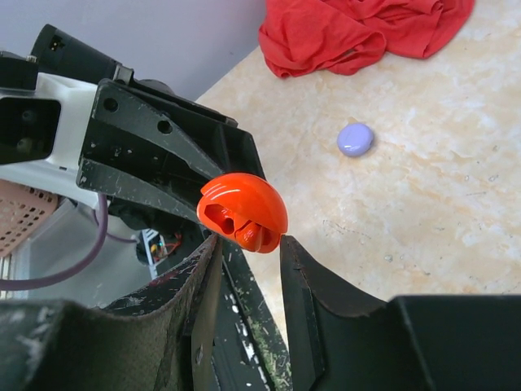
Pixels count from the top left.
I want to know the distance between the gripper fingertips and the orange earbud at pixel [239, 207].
17 millimetres.
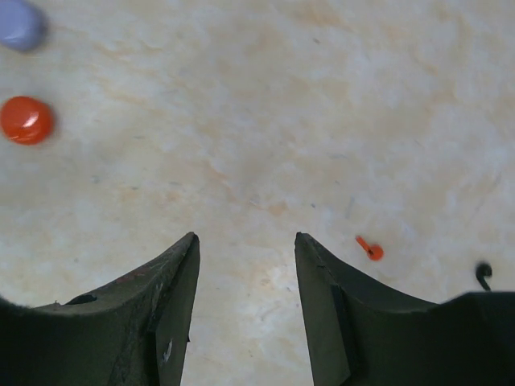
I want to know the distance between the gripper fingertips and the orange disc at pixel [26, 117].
293 millimetres.
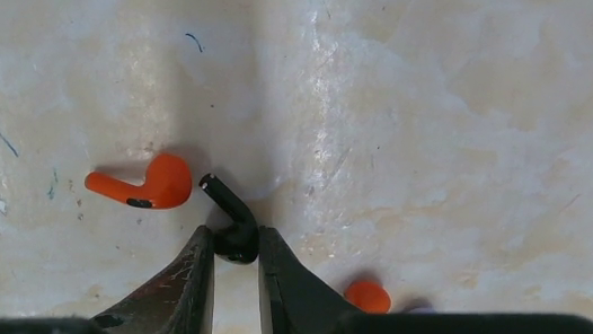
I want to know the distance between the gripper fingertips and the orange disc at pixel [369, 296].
52 millimetres.
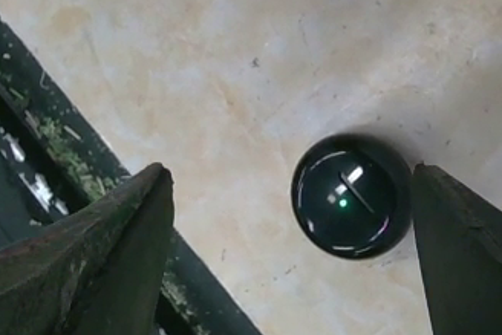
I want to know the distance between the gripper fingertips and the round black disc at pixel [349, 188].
76 millimetres.
